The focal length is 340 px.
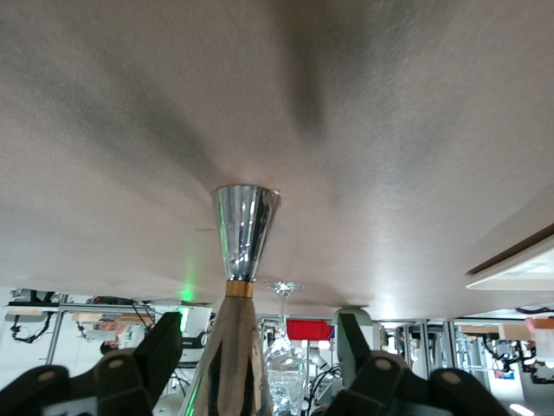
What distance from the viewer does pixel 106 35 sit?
0.09 meters

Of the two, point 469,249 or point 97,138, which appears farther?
point 469,249

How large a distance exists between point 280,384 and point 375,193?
42.6 cm

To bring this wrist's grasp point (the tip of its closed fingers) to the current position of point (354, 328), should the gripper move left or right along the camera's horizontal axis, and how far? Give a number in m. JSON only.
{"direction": "right", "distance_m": 0.041}

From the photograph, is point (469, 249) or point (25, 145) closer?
point (25, 145)

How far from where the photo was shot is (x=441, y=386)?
0.321 feet

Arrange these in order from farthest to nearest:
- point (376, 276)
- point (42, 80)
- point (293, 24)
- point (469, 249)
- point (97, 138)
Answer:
1. point (376, 276)
2. point (469, 249)
3. point (97, 138)
4. point (42, 80)
5. point (293, 24)

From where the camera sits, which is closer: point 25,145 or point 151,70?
point 151,70

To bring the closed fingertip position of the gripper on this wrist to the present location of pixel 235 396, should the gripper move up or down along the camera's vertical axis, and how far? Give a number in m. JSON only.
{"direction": "down", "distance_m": 0.019}

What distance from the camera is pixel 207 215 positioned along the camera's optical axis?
227 mm

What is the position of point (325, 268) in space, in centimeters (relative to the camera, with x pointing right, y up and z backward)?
(5.5, -6.8, -40.7)

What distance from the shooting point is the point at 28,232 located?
29.2 cm

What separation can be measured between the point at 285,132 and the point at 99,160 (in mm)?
91

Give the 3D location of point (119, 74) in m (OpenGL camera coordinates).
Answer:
(-0.048, 0.041, -0.101)

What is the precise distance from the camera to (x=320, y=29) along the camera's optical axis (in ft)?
0.27

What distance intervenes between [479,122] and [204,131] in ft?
0.33

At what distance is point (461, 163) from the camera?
0.14 meters

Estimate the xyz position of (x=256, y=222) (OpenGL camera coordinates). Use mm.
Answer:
(-13, -6, -183)

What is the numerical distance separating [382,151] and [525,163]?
6.4 cm

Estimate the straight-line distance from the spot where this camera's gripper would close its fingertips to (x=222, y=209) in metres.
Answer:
0.07

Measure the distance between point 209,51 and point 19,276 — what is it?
0.69 metres

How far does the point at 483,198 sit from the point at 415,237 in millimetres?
82

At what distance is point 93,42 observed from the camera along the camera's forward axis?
89 mm

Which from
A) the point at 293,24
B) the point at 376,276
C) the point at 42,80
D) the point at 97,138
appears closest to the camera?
the point at 293,24

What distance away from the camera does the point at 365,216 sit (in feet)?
0.71

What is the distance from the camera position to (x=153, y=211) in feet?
0.74

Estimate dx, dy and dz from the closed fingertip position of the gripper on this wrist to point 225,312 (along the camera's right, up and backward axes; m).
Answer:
(-0.017, 0.012, -0.004)
